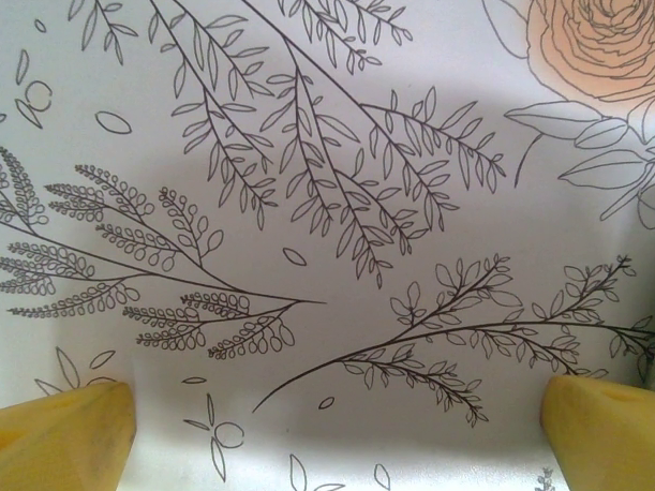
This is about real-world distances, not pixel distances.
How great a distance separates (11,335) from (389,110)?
0.320 ft

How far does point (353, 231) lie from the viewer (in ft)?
0.292

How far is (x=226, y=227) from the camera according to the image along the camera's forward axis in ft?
0.295

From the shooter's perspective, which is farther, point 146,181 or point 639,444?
point 146,181

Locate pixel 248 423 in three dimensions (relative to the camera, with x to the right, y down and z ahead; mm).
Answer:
(-18, 41, 95)

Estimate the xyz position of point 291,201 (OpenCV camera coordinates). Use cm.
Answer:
(-0.8, -0.9, 8.9)

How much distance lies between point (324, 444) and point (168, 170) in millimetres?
70

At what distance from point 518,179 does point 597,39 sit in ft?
0.104

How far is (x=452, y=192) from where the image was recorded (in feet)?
0.286

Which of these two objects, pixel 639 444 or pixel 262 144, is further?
pixel 262 144

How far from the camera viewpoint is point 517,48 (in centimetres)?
8.3

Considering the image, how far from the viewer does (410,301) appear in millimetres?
91

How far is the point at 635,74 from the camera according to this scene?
0.273 ft

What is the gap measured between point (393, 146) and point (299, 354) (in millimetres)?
49

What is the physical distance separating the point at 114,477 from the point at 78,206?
0.189 ft

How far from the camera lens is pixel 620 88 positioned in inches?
3.29

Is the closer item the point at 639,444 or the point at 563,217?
the point at 639,444

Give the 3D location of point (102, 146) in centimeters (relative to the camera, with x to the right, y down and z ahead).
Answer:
(-4.8, -2.1, 8.9)

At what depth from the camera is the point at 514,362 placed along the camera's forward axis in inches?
3.60

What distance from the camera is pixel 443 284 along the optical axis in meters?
0.090

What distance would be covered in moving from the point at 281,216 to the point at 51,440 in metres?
0.056
